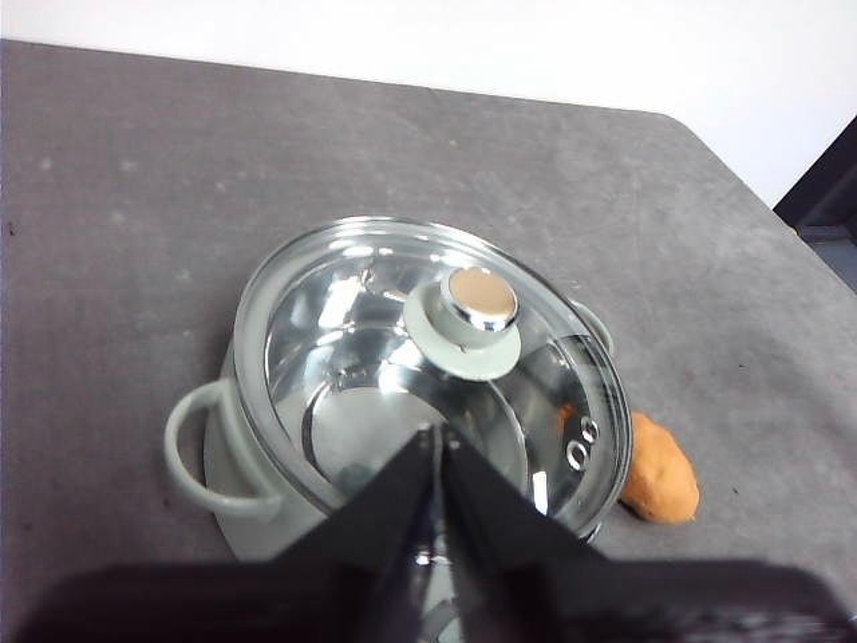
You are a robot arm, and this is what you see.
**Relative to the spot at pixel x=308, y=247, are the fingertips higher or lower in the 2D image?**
Lower.

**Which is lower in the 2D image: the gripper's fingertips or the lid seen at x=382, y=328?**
The gripper's fingertips.

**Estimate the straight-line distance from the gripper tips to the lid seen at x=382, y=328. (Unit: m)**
0.319 metres.

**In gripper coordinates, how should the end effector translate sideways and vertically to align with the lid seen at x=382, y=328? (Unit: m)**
Left: 0.042 metres, then down: 0.089 metres.

